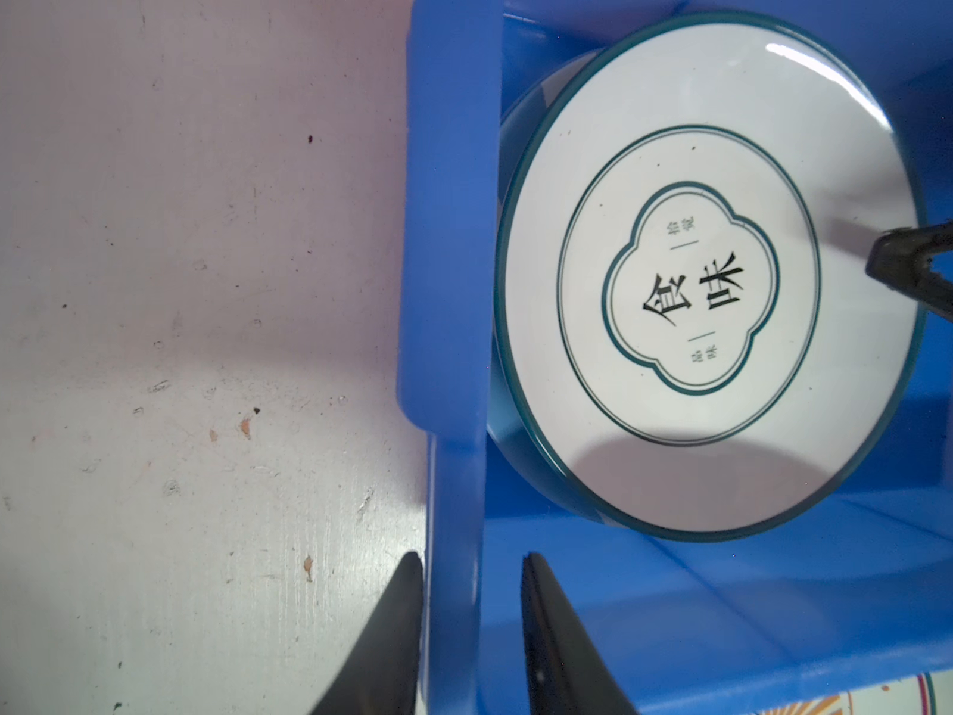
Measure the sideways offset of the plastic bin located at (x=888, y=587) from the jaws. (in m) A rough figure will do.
0.16m to the right, roughly.
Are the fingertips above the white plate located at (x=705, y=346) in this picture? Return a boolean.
False.
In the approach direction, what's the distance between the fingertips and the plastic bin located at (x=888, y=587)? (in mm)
Something like 35mm.
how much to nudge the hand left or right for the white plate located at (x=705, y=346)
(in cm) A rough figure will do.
11cm to the right, approximately.
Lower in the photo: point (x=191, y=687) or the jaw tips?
In the photo, point (x=191, y=687) appears lower than the jaw tips.
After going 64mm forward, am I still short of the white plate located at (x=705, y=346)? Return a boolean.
True
